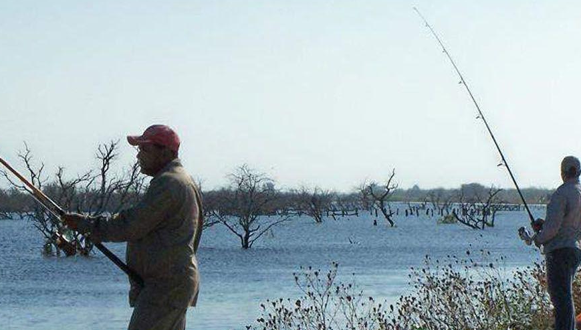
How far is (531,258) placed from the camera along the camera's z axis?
4818 cm

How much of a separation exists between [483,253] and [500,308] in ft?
14.6

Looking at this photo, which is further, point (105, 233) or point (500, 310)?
point (500, 310)

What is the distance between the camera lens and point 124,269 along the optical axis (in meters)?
7.73

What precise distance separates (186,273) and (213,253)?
1970 inches

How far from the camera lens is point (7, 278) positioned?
38741 mm

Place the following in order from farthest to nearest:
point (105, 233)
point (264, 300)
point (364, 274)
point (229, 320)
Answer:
point (364, 274) → point (264, 300) → point (229, 320) → point (105, 233)

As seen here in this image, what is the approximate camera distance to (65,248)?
8044 mm

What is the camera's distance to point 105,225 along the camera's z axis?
7383mm

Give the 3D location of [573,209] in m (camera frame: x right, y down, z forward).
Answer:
(2.59, 0.41, 11.68)

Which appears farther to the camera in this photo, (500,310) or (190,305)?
(500,310)

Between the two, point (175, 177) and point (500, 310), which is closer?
point (175, 177)

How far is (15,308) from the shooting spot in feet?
90.1

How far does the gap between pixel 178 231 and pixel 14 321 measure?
17.6 metres

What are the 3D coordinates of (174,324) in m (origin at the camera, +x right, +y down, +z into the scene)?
(-0.70, 0.96, 7.62)

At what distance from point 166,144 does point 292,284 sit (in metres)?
26.9

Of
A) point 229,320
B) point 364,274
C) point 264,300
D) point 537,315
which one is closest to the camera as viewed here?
point 537,315

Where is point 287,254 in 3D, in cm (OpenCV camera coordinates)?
(-12, 405, 5753)

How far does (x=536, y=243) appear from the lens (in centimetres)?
1184

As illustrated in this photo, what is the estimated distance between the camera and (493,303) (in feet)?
49.6

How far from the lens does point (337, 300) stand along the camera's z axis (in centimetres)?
2388

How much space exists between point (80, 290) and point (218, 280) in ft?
14.4

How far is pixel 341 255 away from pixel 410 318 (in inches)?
1554
